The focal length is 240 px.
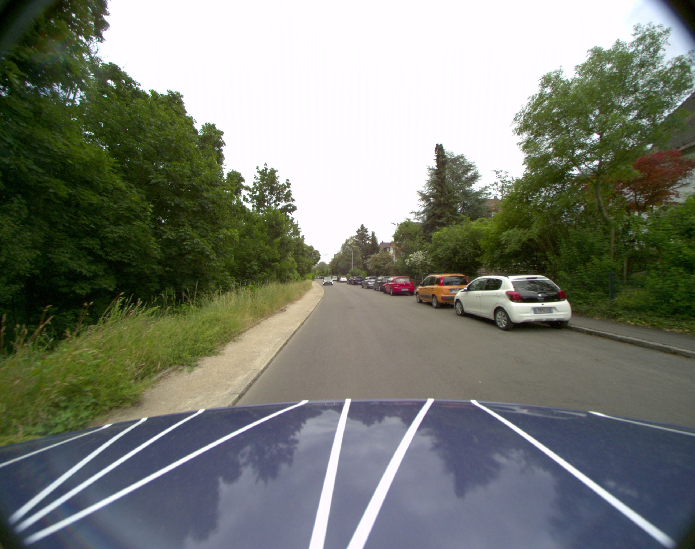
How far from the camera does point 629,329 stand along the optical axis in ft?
20.3

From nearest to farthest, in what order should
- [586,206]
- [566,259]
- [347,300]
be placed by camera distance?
[566,259] < [586,206] < [347,300]

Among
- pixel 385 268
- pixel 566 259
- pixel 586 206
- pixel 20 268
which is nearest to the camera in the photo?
pixel 20 268

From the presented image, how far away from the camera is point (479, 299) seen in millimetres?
7404

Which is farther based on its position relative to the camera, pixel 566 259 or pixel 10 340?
pixel 566 259

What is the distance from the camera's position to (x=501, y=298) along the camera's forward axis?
641cm

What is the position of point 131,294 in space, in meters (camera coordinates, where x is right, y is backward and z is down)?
(-8.55, -9.61, 0.67)

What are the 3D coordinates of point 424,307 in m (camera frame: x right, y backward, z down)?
(3.75, -12.19, 1.48)

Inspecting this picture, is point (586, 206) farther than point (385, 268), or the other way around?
point (385, 268)

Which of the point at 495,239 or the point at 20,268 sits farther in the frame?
the point at 495,239

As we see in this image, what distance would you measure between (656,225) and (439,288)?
6.38 metres

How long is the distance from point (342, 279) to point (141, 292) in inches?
1992

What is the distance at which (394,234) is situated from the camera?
95.9 ft

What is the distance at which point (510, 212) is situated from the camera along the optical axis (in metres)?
11.0

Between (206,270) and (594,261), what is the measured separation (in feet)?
50.3

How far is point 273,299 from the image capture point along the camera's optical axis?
36.3ft

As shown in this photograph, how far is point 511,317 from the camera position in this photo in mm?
5991

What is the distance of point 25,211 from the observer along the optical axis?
15.5ft

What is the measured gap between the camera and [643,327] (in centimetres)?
600

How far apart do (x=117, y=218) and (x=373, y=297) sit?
14250 mm

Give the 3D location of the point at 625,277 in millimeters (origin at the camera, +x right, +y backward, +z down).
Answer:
(10511, -9289, 8)

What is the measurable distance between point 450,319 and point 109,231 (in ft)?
36.5

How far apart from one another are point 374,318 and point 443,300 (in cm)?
310
